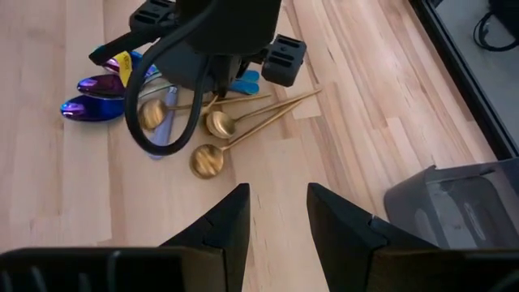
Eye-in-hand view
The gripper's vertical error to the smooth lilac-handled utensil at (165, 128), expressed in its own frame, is 3cm down.
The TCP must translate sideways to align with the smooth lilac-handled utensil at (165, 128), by 12cm left.
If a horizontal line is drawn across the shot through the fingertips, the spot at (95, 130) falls above it.
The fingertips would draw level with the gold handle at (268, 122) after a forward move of 24cm.
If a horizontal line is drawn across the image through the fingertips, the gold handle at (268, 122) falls above it.
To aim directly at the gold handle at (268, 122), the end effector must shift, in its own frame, down.
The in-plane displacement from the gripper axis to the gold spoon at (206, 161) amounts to 7cm left and 7cm down.
